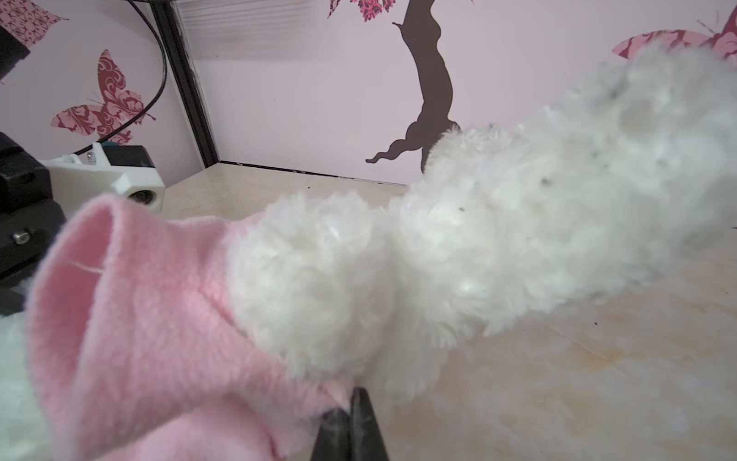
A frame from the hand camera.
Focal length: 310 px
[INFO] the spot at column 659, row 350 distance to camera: 30 centimeters
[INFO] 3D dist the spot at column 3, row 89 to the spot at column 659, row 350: 93 centimeters
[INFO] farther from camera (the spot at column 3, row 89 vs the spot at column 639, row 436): the spot at column 3, row 89
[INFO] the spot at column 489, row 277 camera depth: 10 centimeters
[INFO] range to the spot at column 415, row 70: 54 centimeters
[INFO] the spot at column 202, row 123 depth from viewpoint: 76 centimeters
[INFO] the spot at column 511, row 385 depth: 28 centimeters
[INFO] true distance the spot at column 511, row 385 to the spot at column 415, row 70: 47 centimeters
